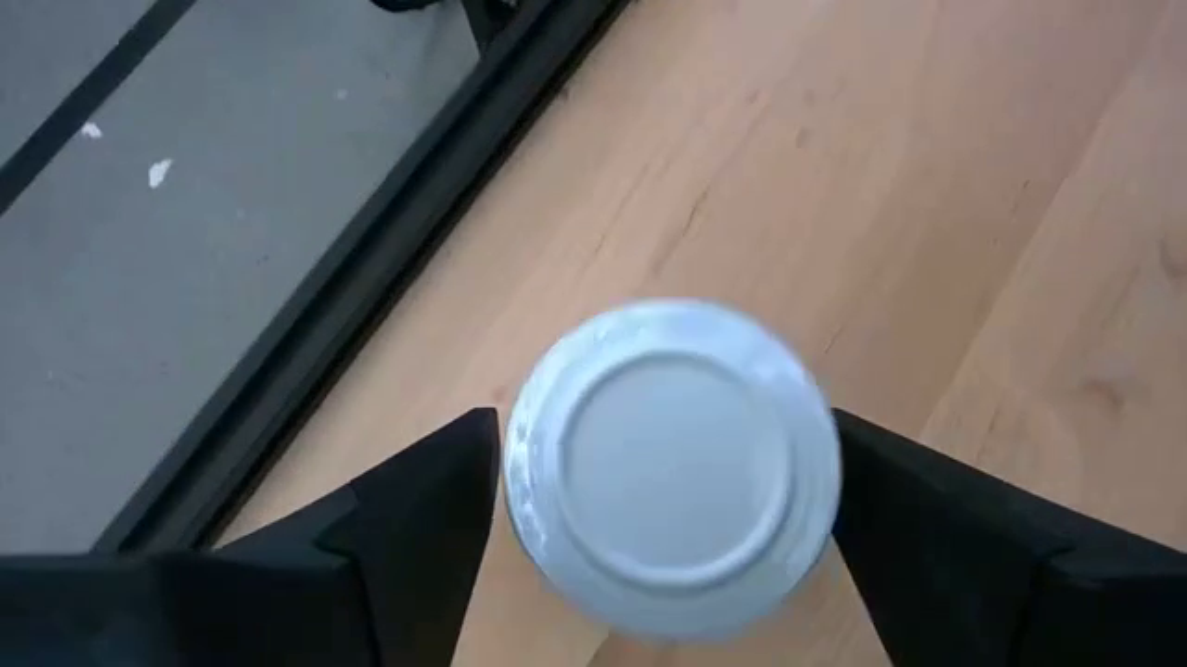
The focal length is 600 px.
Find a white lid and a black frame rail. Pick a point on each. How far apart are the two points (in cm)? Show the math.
White lid: at (672, 462), depth ≈ 7.6 cm
Black frame rail: at (371, 278), depth ≈ 17.6 cm
Gap across the image ≈ 8.3 cm
Depth gap = 17.6 − 7.6 = 10.0 cm
Total distance = √(gap across the image² + depth gap²) = √(8.3² + 10.0²) = 13.0 cm
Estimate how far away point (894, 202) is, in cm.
19.5
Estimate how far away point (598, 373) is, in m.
0.078
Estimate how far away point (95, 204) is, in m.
1.129
